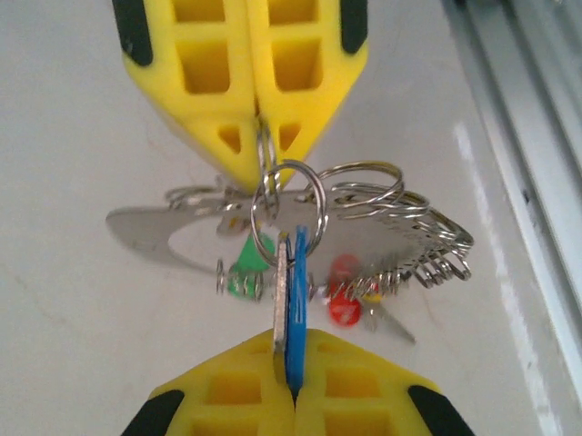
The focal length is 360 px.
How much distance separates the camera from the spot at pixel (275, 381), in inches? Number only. 2.6
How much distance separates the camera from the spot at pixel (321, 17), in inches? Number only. 2.9
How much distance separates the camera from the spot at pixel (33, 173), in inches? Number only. 13.3
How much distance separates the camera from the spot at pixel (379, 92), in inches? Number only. 10.9
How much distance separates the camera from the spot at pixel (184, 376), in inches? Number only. 2.7
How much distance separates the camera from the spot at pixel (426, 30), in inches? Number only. 11.1
